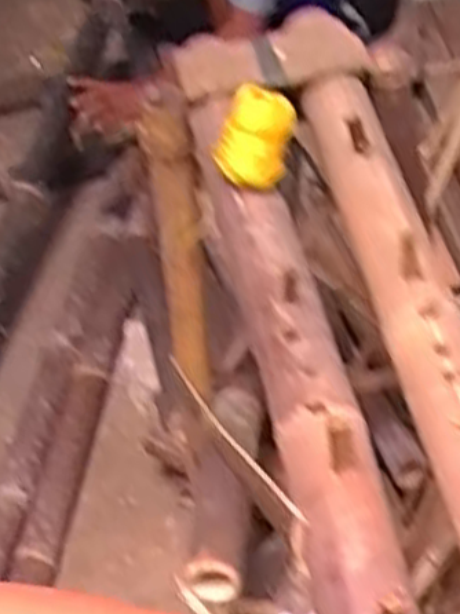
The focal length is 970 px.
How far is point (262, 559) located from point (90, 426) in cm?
57.1

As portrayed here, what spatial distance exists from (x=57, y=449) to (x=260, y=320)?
3.557 feet

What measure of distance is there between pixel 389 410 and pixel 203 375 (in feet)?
1.360

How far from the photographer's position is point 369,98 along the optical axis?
1103 millimetres

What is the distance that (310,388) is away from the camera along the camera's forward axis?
769 mm

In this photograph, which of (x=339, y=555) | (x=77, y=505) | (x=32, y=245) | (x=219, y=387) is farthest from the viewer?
(x=32, y=245)

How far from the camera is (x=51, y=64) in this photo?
9.108 feet

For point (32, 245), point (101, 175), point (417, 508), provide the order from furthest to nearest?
point (101, 175) → point (32, 245) → point (417, 508)

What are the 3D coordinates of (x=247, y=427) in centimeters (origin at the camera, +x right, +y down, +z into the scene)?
(2.5, 17.8, 142.9)

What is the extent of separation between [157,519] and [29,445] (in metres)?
0.279

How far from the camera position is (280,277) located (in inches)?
33.19

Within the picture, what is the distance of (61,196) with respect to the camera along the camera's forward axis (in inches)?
96.88

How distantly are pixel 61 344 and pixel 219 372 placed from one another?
0.606 metres

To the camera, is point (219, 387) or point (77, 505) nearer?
point (219, 387)

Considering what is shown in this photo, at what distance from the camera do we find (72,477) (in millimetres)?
1822

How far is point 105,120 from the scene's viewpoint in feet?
7.418

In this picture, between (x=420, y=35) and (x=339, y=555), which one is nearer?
(x=339, y=555)

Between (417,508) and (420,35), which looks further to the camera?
(420,35)

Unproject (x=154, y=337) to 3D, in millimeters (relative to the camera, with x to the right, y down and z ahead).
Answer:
(-152, 65, 2008)

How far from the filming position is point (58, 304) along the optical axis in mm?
2200

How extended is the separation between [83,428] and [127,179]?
722 millimetres

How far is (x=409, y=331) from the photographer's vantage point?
0.820 meters

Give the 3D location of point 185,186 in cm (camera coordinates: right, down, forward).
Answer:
(-5.2, -14.1, 119.0)
